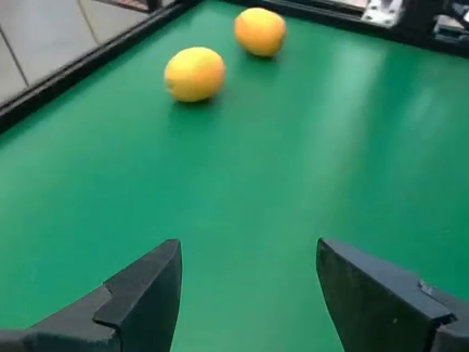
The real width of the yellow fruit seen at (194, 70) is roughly 7 cm.
